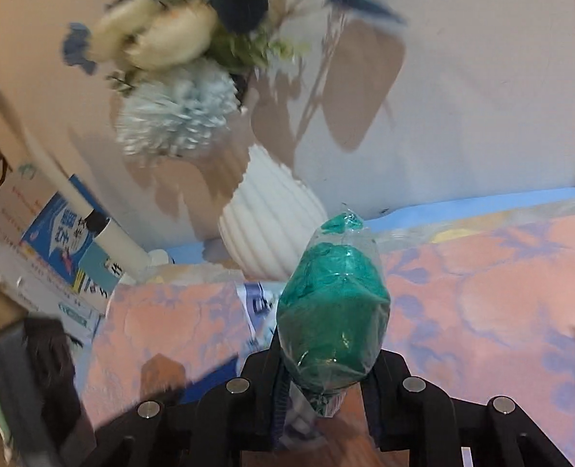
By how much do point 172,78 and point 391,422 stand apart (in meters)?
0.183

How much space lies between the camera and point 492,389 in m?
0.132

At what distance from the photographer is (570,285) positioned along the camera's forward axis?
137mm

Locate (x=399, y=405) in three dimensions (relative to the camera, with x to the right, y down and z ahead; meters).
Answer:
(0.030, 0.047, 0.067)

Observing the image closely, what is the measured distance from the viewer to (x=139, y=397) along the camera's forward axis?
0.851 feet

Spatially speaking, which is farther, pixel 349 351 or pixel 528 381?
pixel 528 381

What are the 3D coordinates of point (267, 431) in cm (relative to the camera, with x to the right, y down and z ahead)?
(-0.6, 4.9, 6.2)

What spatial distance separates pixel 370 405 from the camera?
0.244 feet

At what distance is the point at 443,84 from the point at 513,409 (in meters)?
0.232

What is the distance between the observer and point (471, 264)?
19.8cm

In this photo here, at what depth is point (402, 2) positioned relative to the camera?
6.18 inches

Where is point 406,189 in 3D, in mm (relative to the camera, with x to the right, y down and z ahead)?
(120, -45, 281)

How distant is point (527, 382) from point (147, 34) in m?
0.307

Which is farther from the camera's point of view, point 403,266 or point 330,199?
point 330,199

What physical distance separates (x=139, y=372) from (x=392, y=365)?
31.1 centimetres

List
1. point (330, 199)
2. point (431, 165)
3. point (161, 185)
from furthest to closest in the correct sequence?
1. point (161, 185)
2. point (330, 199)
3. point (431, 165)

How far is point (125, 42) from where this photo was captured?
0.145 metres

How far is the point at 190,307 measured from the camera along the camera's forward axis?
1.053 ft

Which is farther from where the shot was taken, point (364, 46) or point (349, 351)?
point (364, 46)

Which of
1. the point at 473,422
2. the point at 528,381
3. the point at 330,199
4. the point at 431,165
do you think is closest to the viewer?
the point at 473,422

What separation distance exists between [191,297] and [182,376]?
0.098 metres

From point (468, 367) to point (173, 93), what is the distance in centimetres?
24.3

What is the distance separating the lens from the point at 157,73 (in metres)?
0.141
